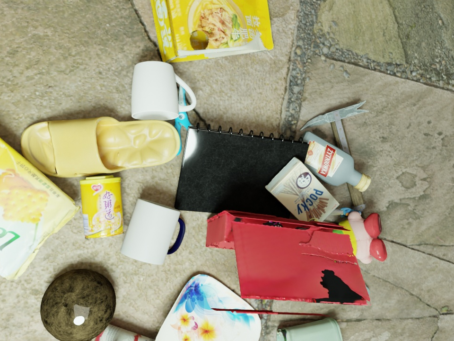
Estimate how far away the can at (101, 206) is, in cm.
74.4
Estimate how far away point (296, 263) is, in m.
0.654
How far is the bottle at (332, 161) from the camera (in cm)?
86.7
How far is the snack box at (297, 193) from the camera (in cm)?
84.3
